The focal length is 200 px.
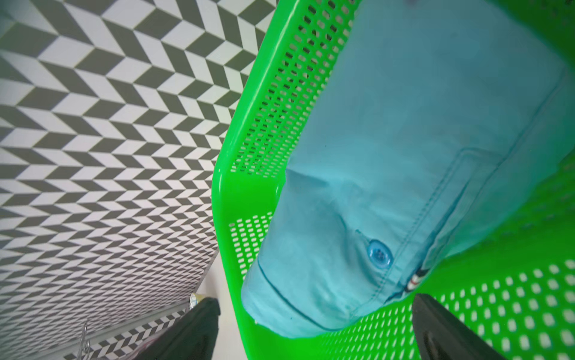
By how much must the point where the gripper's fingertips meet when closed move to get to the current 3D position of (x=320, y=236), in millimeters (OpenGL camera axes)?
(10, 21, -32)

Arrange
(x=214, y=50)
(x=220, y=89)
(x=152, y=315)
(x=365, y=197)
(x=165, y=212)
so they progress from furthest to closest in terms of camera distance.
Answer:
(x=152, y=315)
(x=165, y=212)
(x=220, y=89)
(x=214, y=50)
(x=365, y=197)

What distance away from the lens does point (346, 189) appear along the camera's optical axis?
0.396ft

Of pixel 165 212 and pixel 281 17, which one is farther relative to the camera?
pixel 165 212

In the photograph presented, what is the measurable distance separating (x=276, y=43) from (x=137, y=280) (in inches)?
25.19

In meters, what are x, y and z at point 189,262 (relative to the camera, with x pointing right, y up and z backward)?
(-0.311, -0.207, -0.580)

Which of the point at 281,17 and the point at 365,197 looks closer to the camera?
the point at 365,197

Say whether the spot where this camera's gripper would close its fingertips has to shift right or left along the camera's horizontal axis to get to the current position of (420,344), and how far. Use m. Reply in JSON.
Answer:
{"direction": "right", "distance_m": 0.047}

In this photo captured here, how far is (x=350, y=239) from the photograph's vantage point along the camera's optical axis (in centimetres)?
12.2

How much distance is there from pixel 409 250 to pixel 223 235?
232mm

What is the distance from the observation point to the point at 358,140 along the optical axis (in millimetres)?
111

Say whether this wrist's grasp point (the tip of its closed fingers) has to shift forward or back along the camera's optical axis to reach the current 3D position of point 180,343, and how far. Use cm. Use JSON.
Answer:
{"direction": "back", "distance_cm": 2.7}

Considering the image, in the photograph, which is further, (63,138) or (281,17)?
(63,138)

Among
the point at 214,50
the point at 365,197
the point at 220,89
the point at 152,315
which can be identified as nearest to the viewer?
the point at 365,197

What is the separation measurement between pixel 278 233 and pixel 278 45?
0.463ft

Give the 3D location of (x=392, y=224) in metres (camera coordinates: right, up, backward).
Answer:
(0.051, -0.019, -0.107)

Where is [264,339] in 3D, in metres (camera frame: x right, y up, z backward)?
(-0.038, -0.166, -0.232)

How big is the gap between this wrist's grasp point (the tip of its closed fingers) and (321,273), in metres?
0.035

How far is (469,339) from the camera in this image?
0.063 meters

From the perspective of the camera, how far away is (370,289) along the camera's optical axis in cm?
12.0

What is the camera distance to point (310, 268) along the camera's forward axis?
13.0 centimetres

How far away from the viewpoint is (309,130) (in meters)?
0.141

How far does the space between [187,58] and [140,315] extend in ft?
2.892

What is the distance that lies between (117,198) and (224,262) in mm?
197

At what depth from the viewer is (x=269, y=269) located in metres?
0.145

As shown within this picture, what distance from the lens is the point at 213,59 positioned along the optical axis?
215 mm

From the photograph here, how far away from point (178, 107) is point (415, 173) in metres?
0.255
